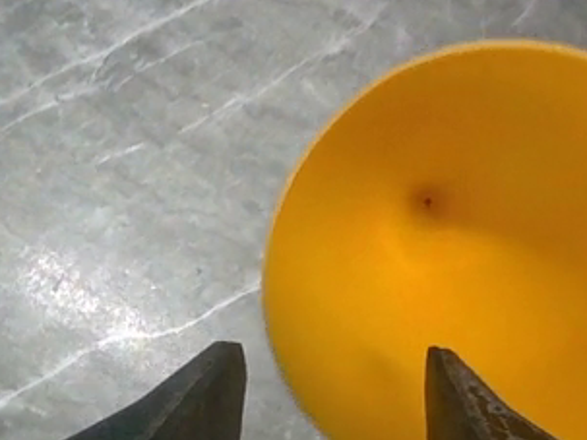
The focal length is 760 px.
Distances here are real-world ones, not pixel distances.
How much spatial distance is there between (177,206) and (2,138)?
0.069 m

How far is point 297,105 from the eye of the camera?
0.943ft

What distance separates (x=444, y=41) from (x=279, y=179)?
80 mm

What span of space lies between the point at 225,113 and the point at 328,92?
0.039m

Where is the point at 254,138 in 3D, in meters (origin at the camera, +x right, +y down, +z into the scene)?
(-0.014, -0.030, 0.290)

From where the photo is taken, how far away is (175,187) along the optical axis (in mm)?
294

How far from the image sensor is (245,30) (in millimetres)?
285

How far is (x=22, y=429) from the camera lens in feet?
1.020

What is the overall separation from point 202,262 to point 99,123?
0.064 meters

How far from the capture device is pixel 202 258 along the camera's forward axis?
297 millimetres

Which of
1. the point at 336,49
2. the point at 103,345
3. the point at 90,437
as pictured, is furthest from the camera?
the point at 103,345

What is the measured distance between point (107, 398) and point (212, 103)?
124mm

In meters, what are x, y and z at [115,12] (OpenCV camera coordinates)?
(-0.064, -0.075, 0.286)

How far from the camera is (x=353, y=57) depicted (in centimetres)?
28.4

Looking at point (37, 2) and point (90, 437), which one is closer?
point (90, 437)

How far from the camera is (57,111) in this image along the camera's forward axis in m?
0.292

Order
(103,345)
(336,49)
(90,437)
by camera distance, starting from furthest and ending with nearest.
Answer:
1. (103,345)
2. (336,49)
3. (90,437)

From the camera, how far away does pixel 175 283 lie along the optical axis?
0.299 meters

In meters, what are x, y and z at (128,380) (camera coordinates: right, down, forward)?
(-0.065, 0.064, 0.306)

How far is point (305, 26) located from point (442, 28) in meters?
0.051

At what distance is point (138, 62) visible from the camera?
0.289 meters

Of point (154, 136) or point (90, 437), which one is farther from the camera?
point (154, 136)

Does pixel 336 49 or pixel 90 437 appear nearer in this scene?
pixel 90 437
